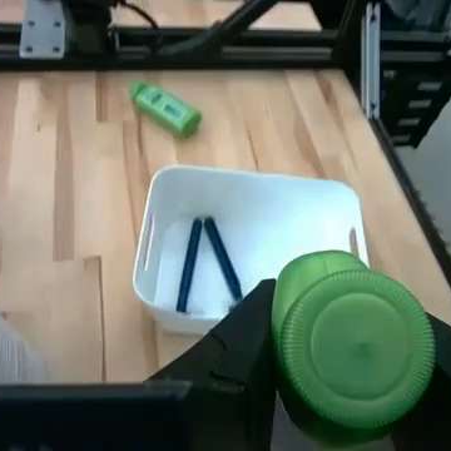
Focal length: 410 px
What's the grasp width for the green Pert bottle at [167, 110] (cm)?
roughly 4 centimeters
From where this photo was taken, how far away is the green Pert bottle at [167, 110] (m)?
Around 0.49 meters.
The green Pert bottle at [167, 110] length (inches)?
Probably 4 inches.
